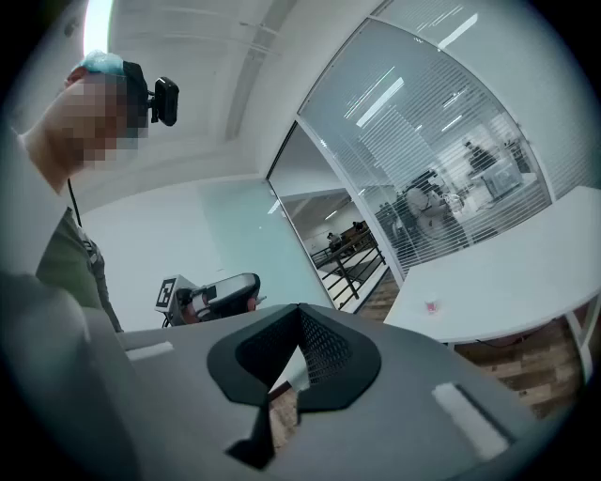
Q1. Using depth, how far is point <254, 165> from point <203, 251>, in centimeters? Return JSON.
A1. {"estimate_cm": 140}

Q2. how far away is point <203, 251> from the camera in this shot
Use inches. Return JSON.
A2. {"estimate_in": 44}

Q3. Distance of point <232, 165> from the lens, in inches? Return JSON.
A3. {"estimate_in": 70}

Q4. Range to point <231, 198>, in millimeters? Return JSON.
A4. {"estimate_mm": 1461}

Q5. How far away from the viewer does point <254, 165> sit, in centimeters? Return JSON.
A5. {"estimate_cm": 189}

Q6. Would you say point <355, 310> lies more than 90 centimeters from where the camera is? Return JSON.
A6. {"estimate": true}

